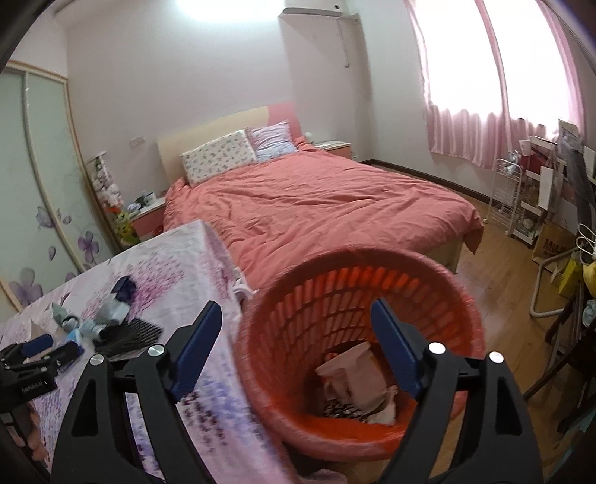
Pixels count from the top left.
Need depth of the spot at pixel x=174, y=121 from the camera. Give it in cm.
About 179 centimetres.
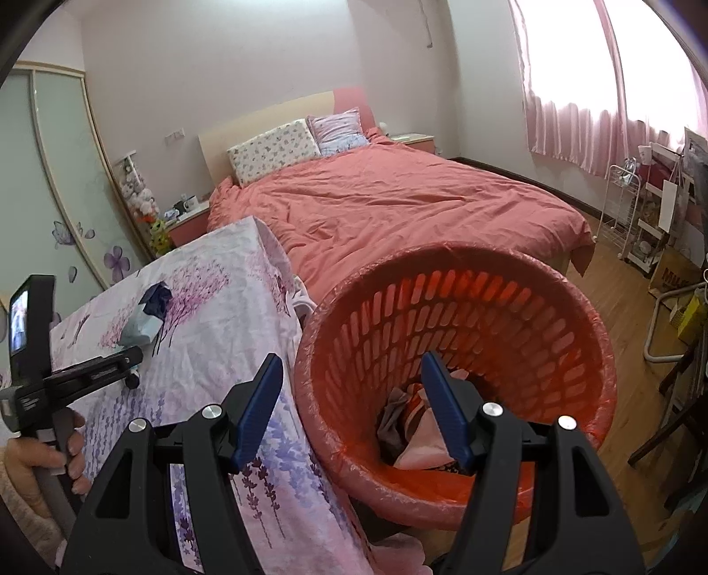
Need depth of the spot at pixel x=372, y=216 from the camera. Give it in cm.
About 96 centimetres.
